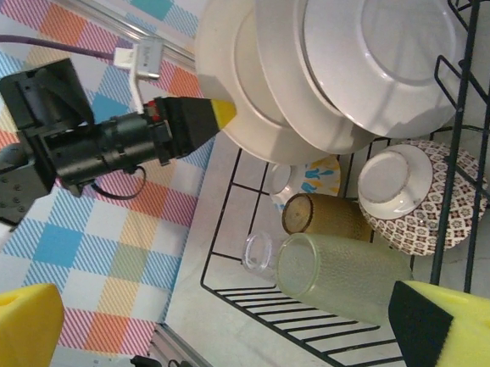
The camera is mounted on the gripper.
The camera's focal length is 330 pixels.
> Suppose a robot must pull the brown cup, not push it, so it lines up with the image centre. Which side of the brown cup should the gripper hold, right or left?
left
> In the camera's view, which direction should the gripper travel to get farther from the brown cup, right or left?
left
